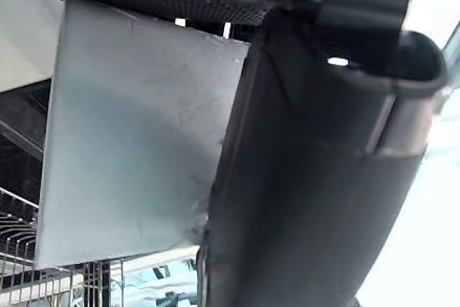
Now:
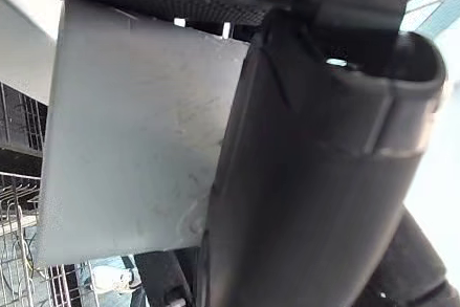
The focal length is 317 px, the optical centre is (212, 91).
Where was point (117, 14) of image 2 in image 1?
on the gripper
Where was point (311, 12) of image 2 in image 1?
on the gripper
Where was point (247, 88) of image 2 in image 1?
on the gripper
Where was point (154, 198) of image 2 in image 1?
moved
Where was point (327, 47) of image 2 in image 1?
on the gripper
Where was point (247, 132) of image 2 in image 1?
on the gripper
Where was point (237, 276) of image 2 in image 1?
on the gripper
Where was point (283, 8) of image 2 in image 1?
on the gripper
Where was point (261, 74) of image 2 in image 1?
on the gripper
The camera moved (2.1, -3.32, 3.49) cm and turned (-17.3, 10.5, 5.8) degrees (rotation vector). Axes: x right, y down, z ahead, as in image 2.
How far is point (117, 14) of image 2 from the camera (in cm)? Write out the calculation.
Same point in image 1: it moves with the camera, so can't triangulate
Depth by eye ≈ 8.8 cm
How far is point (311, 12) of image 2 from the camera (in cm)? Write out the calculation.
Same point in image 1: it moves with the camera, so can't triangulate
Depth by eye ≈ 6.1 cm
